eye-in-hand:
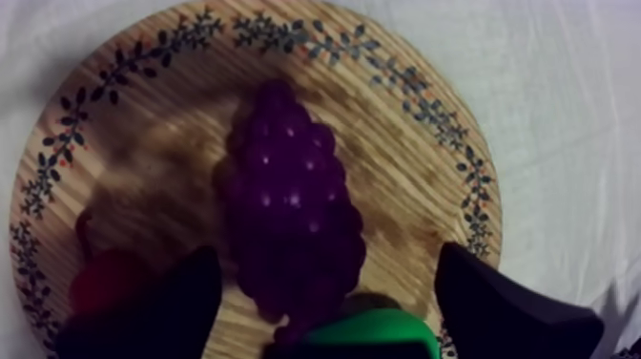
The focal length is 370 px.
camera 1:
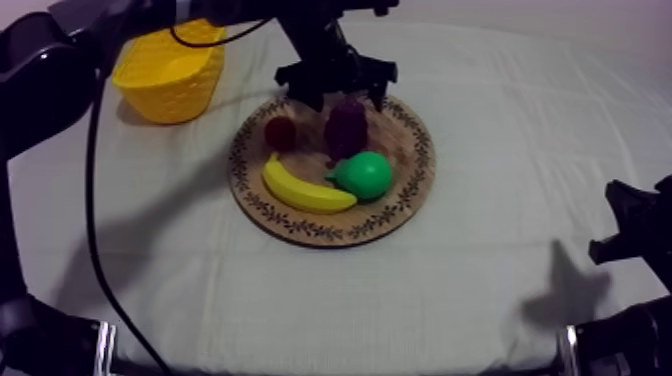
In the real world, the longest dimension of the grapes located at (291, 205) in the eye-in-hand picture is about 10.4 cm.
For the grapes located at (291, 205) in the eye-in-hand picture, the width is 6.1 cm.
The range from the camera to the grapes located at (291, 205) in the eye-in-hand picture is 16.0 cm.
